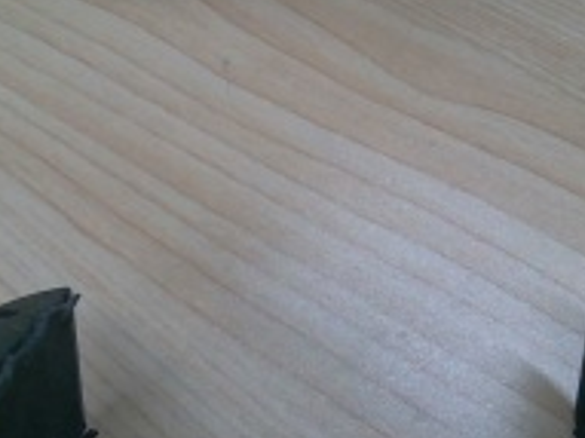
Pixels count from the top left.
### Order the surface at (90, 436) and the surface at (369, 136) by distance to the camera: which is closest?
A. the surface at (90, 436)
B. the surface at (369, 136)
A. the surface at (90, 436)

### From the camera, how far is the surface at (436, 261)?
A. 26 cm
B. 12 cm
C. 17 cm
B. 12 cm

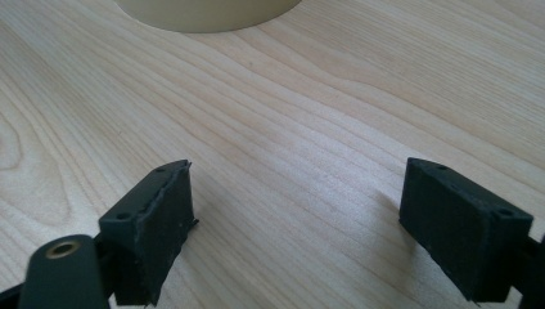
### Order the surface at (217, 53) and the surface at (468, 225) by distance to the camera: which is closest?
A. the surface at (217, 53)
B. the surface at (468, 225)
B. the surface at (468, 225)

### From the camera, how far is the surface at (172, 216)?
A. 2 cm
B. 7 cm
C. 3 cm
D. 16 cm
B. 7 cm

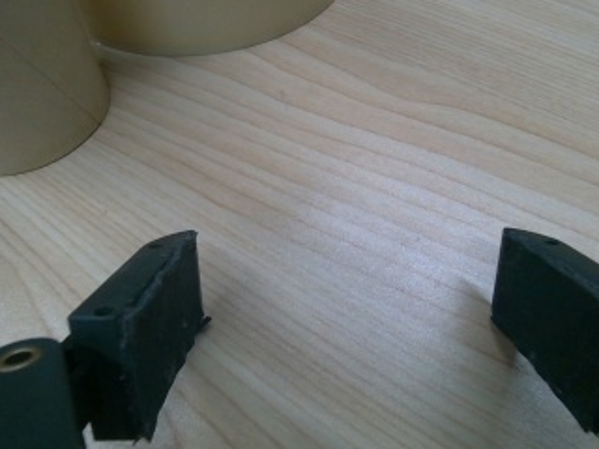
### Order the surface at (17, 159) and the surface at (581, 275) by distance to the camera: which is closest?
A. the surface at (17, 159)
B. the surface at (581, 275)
B. the surface at (581, 275)

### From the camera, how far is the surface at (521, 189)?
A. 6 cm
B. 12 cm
B. 12 cm

